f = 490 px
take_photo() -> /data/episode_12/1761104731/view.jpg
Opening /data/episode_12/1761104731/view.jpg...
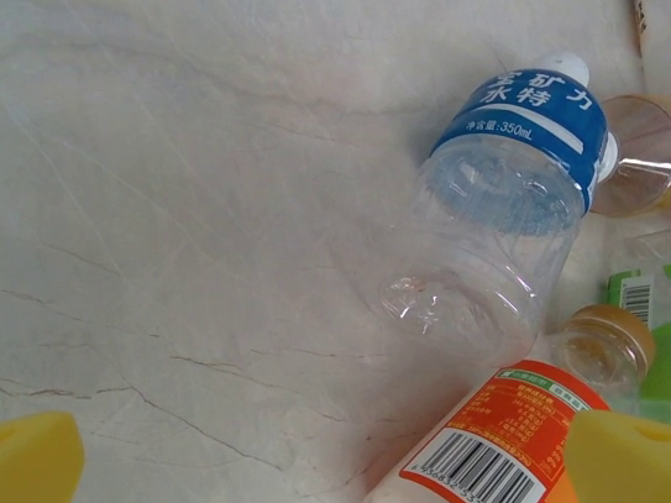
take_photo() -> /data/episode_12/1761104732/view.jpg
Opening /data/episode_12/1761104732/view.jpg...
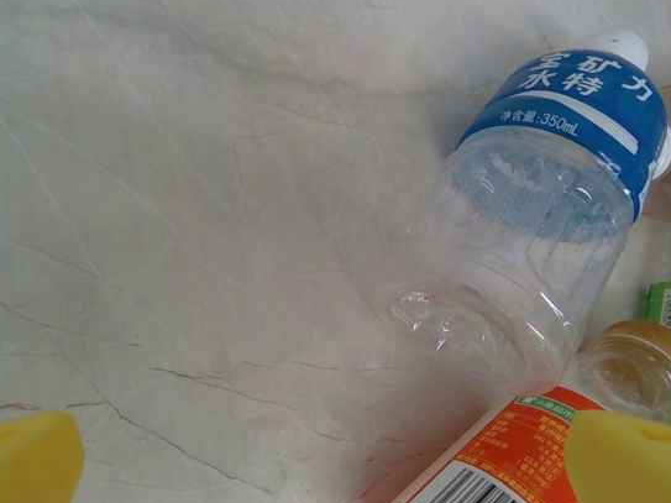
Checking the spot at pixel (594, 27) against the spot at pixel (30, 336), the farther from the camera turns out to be the spot at pixel (594, 27).
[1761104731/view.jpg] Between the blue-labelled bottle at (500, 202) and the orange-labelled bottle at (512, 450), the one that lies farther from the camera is the blue-labelled bottle.
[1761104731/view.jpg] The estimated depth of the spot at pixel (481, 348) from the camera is 17.4 cm.
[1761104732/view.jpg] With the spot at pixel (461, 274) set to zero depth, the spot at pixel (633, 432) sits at -6.7 cm.
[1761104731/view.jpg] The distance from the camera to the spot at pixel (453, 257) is 16.7 cm.
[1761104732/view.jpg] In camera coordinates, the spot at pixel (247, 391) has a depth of 15.4 cm.
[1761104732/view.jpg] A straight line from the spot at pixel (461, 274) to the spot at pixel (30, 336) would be 12.3 cm long.
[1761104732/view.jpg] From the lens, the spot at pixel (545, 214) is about 15.5 cm away.
